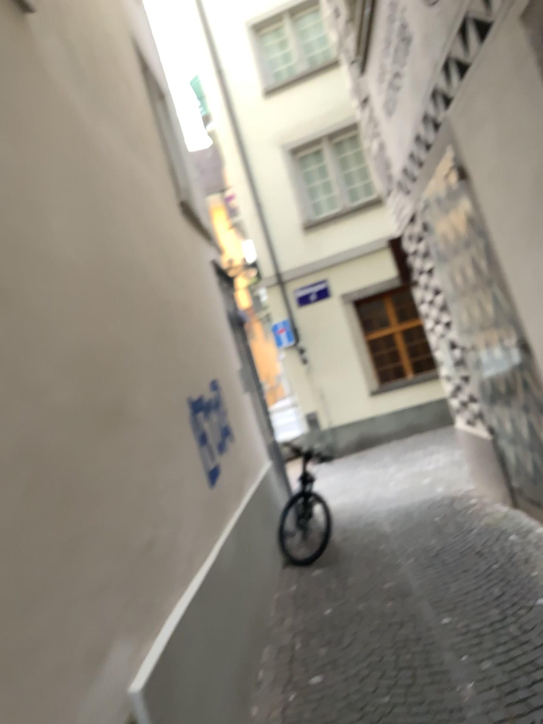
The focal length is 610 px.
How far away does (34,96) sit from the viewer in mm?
2604

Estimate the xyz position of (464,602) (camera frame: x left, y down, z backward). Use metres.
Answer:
(-1.17, 1.48, -3.74)

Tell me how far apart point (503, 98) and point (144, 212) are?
100 inches

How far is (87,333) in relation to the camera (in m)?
2.44

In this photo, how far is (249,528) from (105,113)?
125 inches

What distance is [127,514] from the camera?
7.56ft

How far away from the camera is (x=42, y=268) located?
7.07 feet

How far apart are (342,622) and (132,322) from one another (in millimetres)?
2314

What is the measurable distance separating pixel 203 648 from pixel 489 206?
2.78 m

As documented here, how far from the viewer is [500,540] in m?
4.60

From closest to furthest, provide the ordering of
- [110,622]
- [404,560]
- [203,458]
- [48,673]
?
[48,673] < [110,622] < [203,458] < [404,560]

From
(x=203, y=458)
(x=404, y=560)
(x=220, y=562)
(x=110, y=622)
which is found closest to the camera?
(x=110, y=622)

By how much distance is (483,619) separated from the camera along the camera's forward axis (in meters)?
3.46

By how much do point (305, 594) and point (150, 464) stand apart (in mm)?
2393

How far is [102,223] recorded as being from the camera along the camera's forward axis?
3.13m

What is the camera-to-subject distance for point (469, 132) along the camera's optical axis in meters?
3.46

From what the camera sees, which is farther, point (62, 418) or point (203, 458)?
point (203, 458)

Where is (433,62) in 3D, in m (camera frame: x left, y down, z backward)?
(-0.97, -1.81, -3.73)

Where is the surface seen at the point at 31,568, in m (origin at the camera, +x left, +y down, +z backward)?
(0.60, 0.52, -1.53)

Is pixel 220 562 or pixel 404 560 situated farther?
pixel 404 560

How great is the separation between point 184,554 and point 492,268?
258 cm

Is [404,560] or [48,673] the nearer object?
[48,673]

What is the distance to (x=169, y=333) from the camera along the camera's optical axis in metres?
4.04
